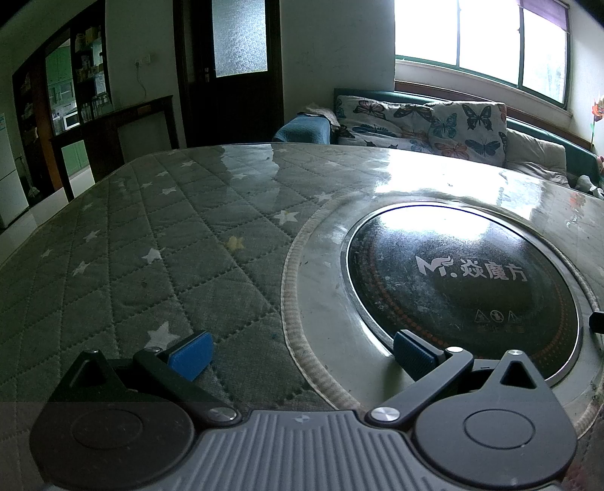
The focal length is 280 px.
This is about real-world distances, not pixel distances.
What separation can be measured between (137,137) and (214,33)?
1148mm

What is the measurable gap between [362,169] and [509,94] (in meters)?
2.67

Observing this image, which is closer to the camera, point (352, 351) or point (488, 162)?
point (352, 351)

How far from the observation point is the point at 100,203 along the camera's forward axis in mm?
357

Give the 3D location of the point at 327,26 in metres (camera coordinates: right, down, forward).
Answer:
(0.158, -1.617, 1.373)

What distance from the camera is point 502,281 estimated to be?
0.20m

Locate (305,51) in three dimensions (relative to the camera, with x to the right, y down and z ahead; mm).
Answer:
(9, -1475, 1522)

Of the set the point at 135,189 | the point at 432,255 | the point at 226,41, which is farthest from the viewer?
the point at 226,41

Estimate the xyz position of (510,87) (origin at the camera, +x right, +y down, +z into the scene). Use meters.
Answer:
(1.900, -1.654, 1.662)

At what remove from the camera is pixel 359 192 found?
12.85 inches

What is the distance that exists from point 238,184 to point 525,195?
0.46 m

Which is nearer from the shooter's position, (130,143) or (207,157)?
(207,157)

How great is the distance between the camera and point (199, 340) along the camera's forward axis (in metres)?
0.13

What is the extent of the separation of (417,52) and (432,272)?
268.2 centimetres

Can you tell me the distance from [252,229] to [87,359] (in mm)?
207

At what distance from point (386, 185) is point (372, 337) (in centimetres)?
24.2

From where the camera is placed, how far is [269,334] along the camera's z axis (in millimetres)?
170

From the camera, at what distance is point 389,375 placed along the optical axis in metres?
0.15

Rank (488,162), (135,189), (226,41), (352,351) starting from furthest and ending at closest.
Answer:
(226,41) → (488,162) → (135,189) → (352,351)

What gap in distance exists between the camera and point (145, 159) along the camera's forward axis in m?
0.53

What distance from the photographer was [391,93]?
1.54 metres

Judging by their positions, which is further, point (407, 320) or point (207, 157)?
point (207, 157)

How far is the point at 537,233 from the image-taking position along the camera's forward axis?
0.26 metres
